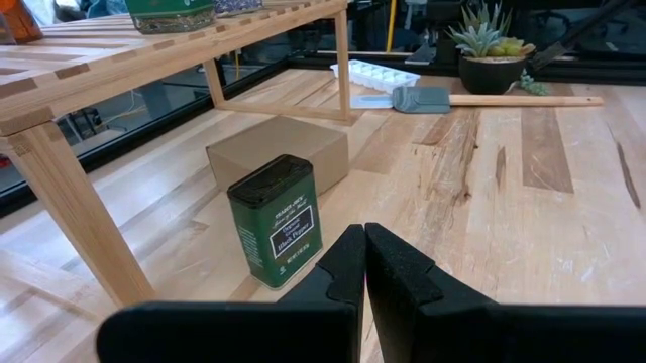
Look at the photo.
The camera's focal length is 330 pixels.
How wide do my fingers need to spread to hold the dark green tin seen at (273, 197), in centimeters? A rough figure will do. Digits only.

6

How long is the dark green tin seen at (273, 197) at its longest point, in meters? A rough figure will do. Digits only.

0.09

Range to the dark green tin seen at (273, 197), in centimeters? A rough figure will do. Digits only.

22

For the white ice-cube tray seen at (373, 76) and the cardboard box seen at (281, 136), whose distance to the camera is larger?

white ice-cube tray

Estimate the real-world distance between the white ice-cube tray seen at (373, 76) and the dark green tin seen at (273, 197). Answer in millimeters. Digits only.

494

